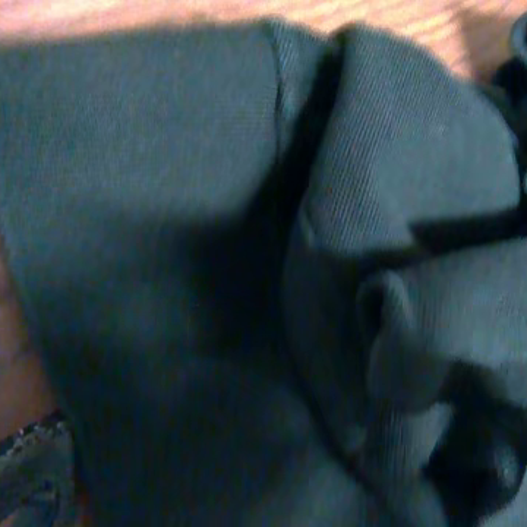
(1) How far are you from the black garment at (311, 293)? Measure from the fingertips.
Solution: About 3.1 cm straight-line.
